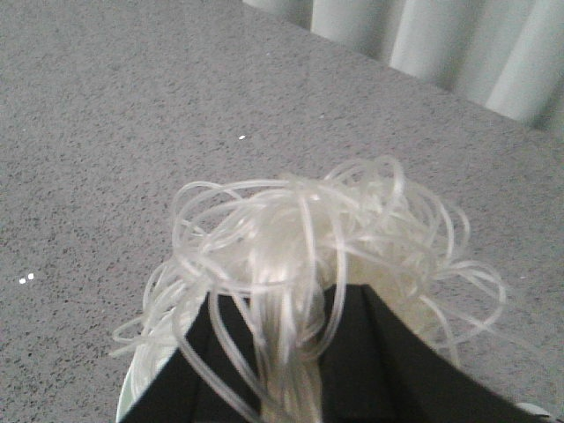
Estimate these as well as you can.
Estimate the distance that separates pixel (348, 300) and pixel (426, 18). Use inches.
about 19.2 inches
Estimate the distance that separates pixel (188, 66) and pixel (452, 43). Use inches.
about 12.5 inches
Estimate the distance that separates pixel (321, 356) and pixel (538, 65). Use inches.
about 19.1 inches
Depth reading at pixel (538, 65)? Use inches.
about 18.1 inches
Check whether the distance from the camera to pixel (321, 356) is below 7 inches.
yes
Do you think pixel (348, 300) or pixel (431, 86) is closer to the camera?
pixel (348, 300)
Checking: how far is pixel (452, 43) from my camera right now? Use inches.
about 20.2 inches
